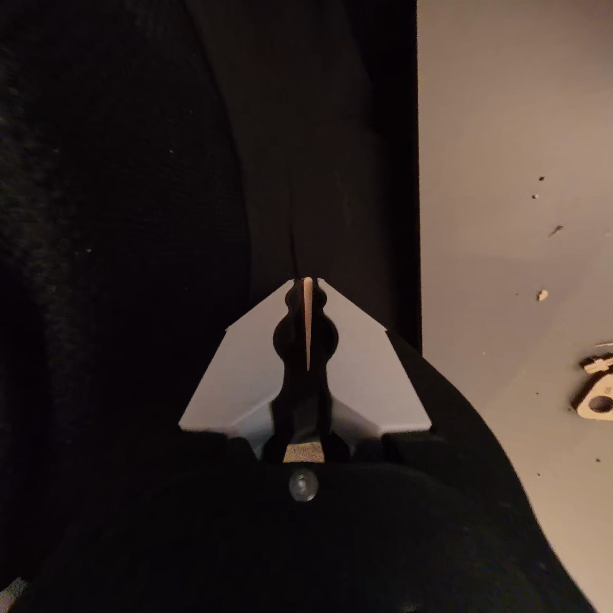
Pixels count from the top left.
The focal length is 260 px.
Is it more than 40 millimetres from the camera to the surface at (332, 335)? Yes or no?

Yes

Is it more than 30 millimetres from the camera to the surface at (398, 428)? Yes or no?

Yes

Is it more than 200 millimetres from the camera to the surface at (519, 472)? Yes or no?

No

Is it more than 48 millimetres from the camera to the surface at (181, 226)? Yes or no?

Yes

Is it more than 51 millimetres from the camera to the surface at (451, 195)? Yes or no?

Yes

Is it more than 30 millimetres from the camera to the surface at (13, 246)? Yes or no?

Yes

